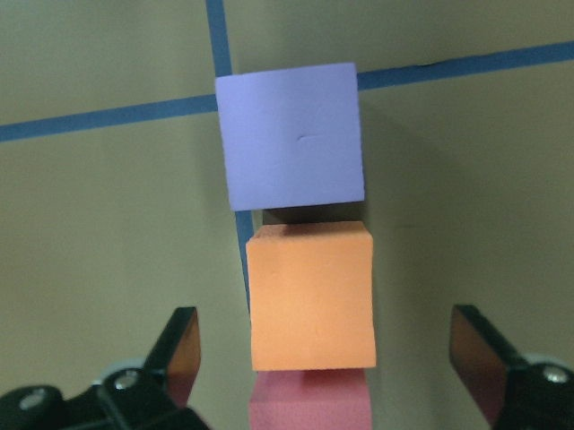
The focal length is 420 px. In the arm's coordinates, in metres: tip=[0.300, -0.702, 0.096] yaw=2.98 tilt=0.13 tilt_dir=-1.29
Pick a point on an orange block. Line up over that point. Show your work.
Orange block: pixel (309, 269)
Where the gripper would land: (325, 291)
Offset right in the picture ≈ -0.008 m
Offset up in the picture ≈ 0.010 m
Picture right, in the arm's axes = (cos(yaw), sin(yaw)) = (cos(2.98), sin(2.98)) = (-0.987, 0.161)
Picture up, in the arm's axes = (-sin(yaw), cos(yaw)) = (-0.161, -0.987)
Move = offset right × picture right + offset up × picture up = -0.008 × (-0.987, 0.161) + 0.010 × (-0.161, -0.987) = (0.006, -0.011) m
New position = tip + move = (0.300, -0.702) + (0.006, -0.011) = (0.306, -0.713) m
Length of the move = √(0.006² + (-0.011)²) = 0.013 m
Lined up before moving (within 0.02 m)? 0.013 < 0.02, so yes
